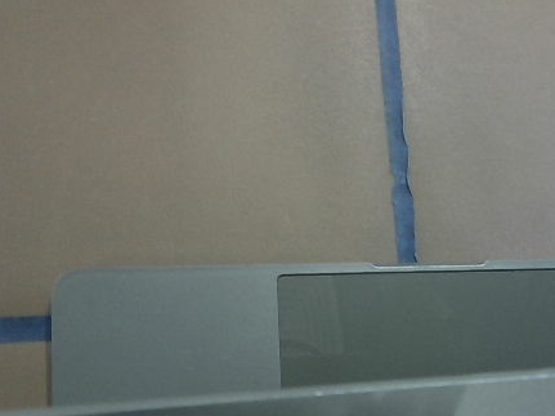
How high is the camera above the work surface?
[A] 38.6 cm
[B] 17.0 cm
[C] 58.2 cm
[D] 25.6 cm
D

